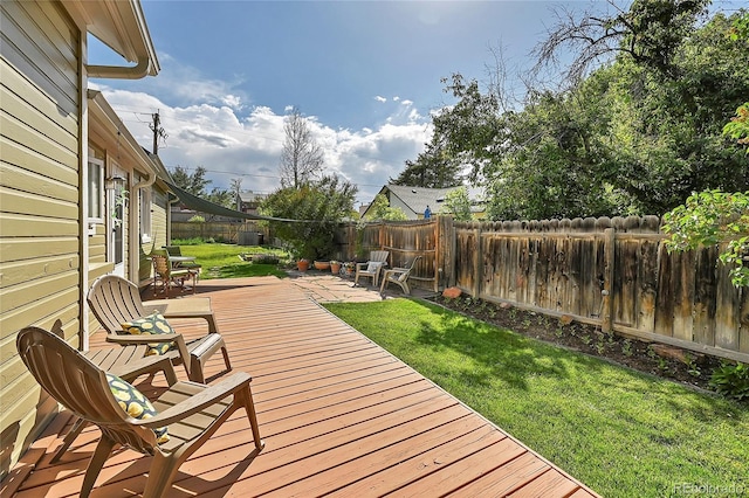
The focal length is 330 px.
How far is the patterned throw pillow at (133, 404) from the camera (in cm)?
160.4
